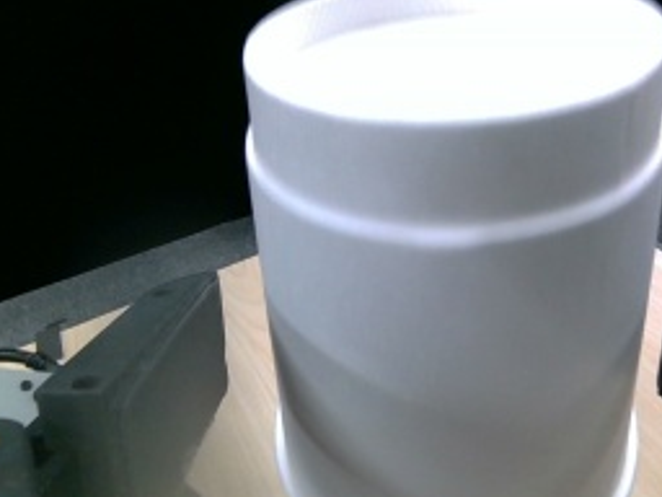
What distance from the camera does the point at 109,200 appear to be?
1.18 meters

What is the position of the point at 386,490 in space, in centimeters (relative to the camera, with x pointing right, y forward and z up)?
(1.1, 10.4, -4.5)

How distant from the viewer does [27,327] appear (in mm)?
1621

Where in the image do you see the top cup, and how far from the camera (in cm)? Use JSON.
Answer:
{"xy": [453, 216], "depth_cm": 7.6}

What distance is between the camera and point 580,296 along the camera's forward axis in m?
0.08

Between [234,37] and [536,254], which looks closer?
[536,254]

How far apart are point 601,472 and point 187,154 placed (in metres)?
1.12

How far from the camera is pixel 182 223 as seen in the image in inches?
49.55

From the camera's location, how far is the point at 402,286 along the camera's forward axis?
0.08 m

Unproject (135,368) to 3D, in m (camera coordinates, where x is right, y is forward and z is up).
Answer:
(-0.024, 0.073, -0.015)

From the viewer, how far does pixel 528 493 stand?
10.1 cm

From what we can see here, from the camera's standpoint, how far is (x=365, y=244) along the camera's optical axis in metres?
0.08

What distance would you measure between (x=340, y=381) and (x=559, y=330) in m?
0.04

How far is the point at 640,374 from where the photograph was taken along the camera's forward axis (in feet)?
1.31

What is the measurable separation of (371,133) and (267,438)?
372 mm

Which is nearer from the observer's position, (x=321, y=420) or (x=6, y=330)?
(x=321, y=420)

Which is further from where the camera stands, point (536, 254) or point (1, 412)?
point (1, 412)

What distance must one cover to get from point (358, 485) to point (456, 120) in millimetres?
72
